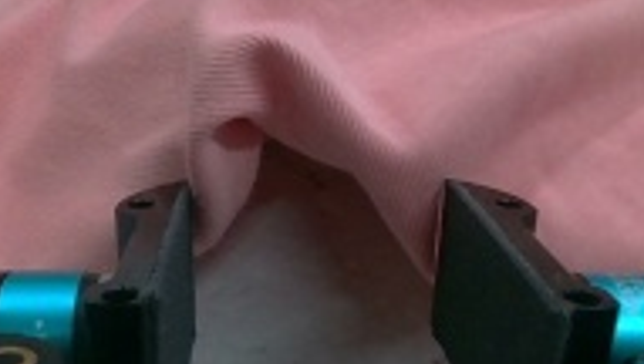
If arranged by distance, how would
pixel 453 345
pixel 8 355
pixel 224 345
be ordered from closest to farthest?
pixel 8 355 → pixel 453 345 → pixel 224 345

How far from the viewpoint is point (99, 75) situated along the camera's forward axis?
125 mm

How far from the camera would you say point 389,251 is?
147 millimetres

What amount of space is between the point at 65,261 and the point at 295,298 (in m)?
0.044

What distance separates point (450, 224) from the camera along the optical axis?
0.107m

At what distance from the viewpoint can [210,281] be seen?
13.6 centimetres

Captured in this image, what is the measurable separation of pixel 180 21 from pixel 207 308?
5.1cm

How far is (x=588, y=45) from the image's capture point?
0.150 meters

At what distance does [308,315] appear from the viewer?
13.5cm

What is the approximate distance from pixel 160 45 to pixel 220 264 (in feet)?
0.140

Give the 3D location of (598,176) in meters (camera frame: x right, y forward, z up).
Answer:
(0.051, 0.143, 0.001)

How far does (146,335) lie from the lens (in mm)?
73

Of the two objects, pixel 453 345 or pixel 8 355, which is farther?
pixel 453 345

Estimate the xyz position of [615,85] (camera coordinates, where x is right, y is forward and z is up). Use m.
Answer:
(0.058, 0.154, 0.019)

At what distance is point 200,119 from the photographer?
0.366ft

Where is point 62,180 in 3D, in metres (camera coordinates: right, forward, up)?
(-0.044, 0.120, 0.000)

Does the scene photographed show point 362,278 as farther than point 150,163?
Yes

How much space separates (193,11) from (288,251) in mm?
49

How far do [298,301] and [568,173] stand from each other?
0.056 meters

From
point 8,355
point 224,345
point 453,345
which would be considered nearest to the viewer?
point 8,355

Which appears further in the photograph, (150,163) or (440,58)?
(440,58)

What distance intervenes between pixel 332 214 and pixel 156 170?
0.043 m

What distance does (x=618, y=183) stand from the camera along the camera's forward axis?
14.2cm
